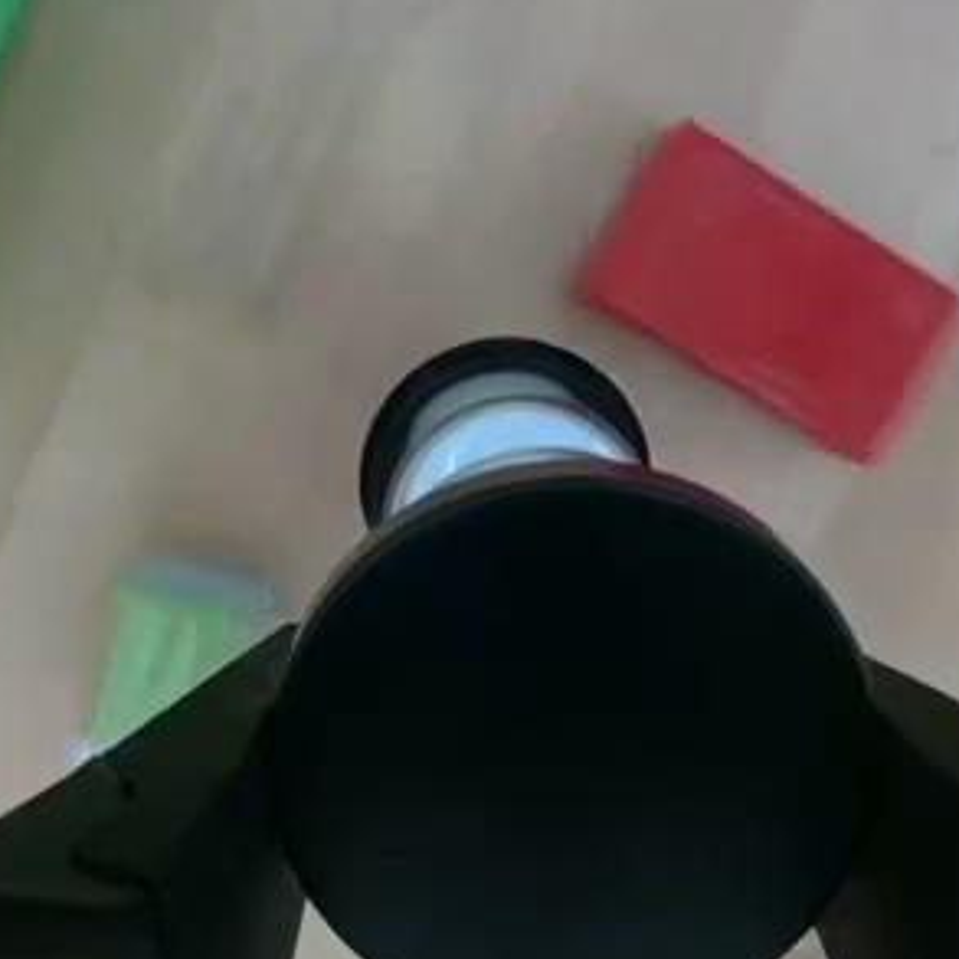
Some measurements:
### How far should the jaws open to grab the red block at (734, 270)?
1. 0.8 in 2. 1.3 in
2

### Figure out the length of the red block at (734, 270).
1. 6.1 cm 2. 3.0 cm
1

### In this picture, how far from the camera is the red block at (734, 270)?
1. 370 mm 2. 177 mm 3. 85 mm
2

